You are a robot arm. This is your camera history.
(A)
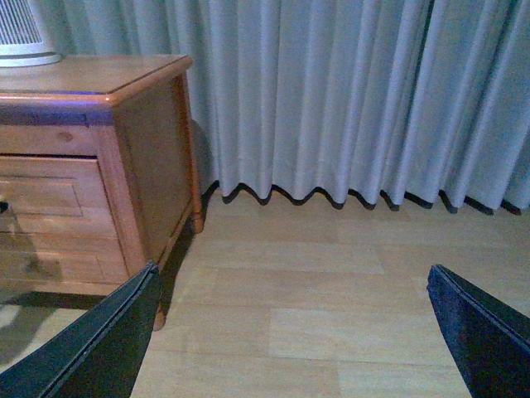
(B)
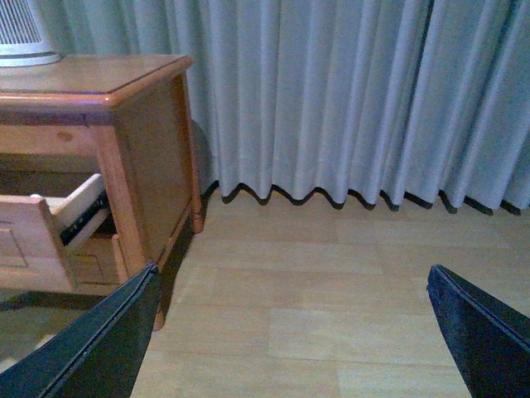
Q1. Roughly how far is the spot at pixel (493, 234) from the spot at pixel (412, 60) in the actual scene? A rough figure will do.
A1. My estimate is 59 cm.

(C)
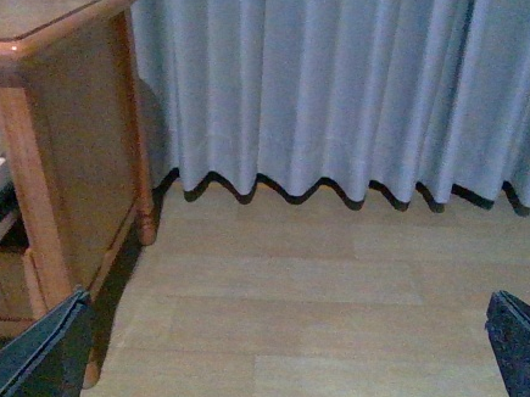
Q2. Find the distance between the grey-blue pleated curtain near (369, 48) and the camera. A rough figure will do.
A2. About 96 cm.

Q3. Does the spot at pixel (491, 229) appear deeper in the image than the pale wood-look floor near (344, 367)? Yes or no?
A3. Yes.

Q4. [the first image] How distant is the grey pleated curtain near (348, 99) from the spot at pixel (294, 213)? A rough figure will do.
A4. Close to 39 cm.

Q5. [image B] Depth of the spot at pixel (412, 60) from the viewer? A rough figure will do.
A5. It's about 88 cm away.

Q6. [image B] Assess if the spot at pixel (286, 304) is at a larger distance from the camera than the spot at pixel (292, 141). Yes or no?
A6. No.

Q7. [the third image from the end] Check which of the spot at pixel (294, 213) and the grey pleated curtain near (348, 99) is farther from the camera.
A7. I'd go with the spot at pixel (294, 213).

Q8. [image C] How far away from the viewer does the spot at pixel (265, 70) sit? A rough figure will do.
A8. About 100 cm.

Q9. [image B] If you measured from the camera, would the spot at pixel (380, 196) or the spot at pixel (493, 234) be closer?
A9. The spot at pixel (493, 234) is nearer the lens.

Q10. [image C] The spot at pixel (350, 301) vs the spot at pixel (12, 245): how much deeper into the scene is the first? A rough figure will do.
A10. It's 33 cm deeper.

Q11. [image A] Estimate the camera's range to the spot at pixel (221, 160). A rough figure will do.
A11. I'd estimate 104 cm.

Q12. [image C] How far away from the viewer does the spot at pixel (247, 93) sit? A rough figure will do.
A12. Looks like 99 cm.

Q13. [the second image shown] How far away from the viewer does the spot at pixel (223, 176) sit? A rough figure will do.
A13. Approximately 107 cm.

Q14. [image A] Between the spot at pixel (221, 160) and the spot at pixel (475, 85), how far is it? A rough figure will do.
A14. ~77 cm

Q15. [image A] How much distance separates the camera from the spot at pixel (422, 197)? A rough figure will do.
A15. Close to 112 cm.

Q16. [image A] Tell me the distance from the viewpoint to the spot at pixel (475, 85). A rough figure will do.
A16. Roughly 92 cm.

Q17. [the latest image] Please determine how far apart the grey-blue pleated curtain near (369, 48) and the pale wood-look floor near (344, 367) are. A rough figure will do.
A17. Straight line: 60 cm.

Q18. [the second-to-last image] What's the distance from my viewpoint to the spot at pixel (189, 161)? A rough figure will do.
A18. Depth: 83 cm.

